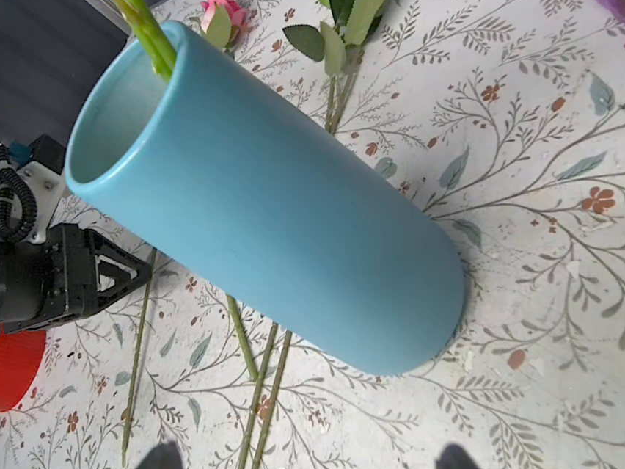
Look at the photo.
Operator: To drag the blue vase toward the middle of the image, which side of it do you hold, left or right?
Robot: right
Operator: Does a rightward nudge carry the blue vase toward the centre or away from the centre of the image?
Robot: toward the centre
